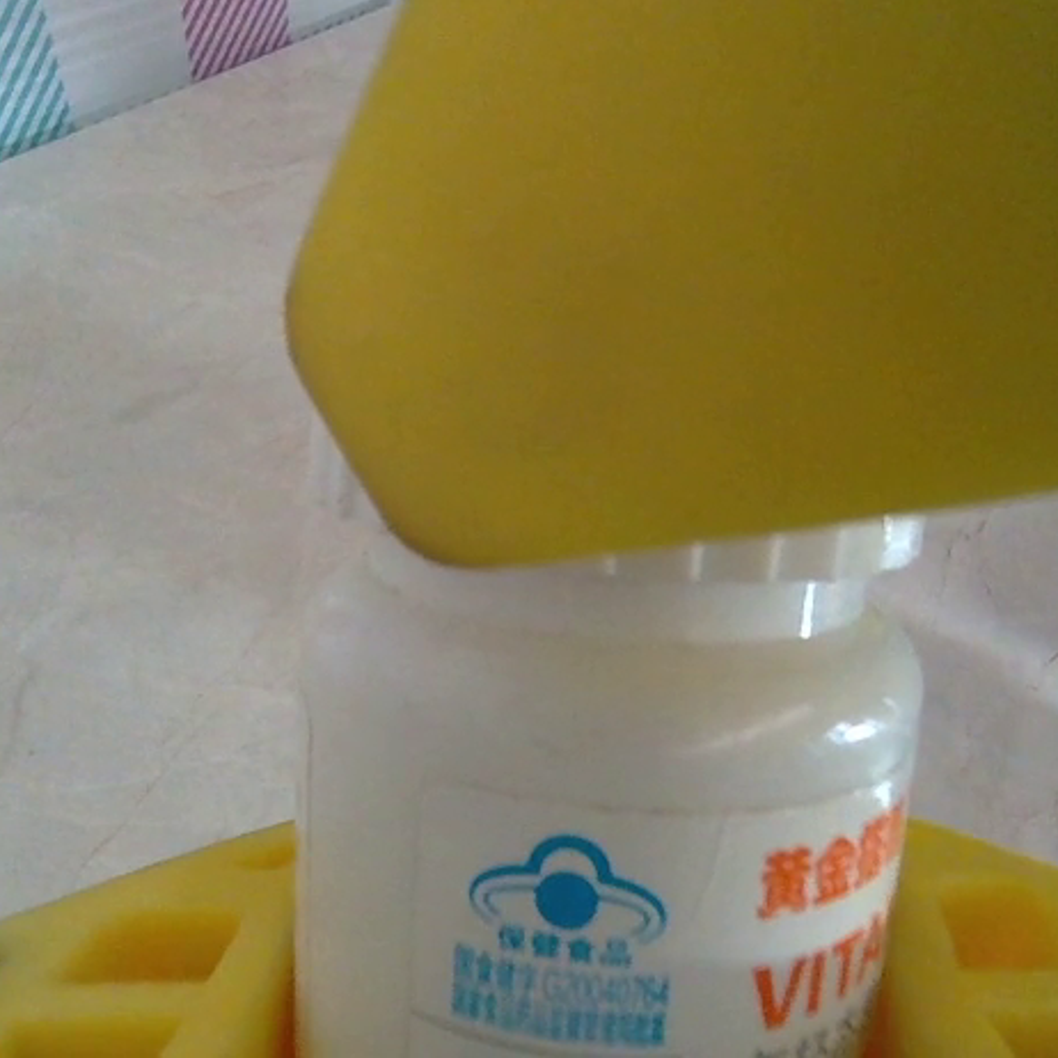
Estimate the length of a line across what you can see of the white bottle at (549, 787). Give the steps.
True span ~ 4.2 cm
Edge pixels: (303, 787), (908, 787)
Apparent span = 908 - 303 = 605 px
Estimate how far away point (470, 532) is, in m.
0.052
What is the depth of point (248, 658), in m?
0.342
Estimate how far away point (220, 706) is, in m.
0.329
